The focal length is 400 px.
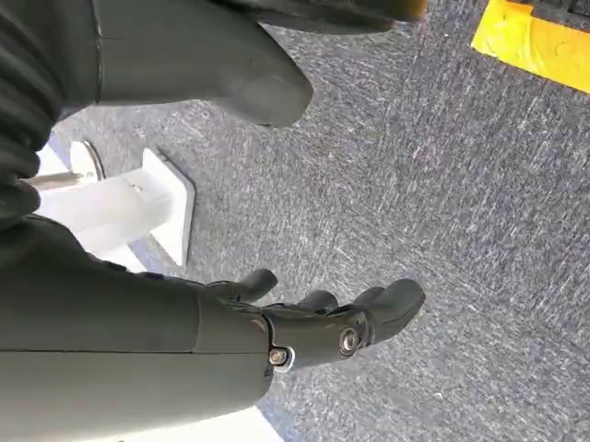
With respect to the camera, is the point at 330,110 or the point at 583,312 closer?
the point at 583,312

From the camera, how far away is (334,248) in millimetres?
819

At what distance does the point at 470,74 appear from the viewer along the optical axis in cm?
55.3

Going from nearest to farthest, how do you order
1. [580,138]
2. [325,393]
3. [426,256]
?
[580,138] → [426,256] → [325,393]

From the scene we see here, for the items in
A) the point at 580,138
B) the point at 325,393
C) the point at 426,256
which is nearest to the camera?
the point at 580,138

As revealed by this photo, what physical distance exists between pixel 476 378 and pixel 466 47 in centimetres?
52.9

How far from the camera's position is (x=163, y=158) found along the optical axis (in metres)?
1.208

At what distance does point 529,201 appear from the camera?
53.4 centimetres

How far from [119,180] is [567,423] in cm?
120.5

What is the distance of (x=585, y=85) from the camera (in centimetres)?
45.6

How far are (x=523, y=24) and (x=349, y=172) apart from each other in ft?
1.169

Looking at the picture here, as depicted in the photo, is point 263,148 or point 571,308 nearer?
point 571,308

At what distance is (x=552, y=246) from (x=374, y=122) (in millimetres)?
337

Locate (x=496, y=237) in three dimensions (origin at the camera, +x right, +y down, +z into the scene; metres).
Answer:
(0.302, 0.024, 0.580)

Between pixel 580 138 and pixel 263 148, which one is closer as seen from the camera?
pixel 580 138

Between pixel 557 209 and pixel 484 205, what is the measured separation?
9.7 centimetres

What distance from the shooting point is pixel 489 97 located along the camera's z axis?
0.541 m

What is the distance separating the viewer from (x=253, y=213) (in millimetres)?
974

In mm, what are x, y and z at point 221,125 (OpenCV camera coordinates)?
(-177, -232, 983)

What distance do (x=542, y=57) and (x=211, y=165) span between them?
0.775m

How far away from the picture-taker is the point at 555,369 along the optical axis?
562mm

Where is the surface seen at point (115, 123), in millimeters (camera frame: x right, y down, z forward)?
(-610, -332, 1393)

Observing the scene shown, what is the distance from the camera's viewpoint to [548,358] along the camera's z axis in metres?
0.564
